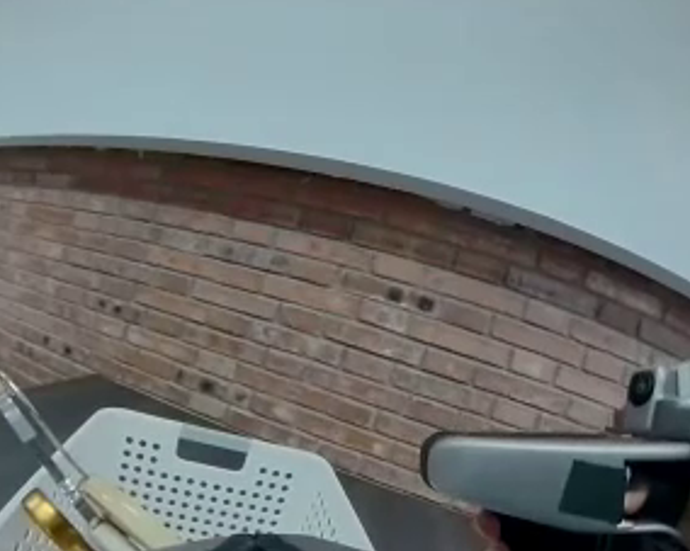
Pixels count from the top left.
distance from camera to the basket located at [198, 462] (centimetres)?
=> approximately 33.5 centimetres
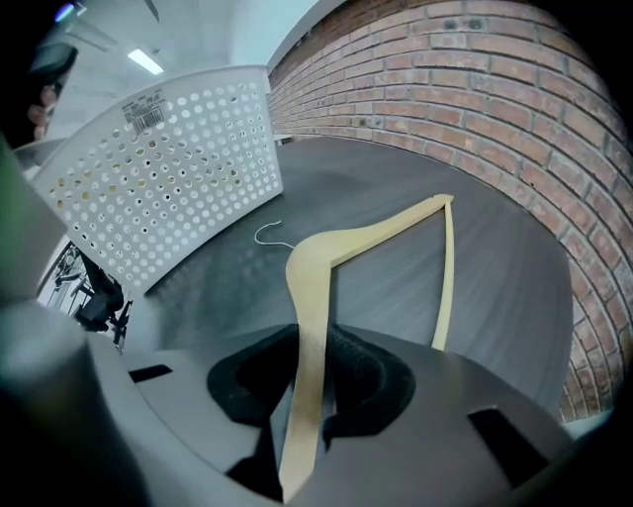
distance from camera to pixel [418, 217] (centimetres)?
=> approximately 17.2 centimetres
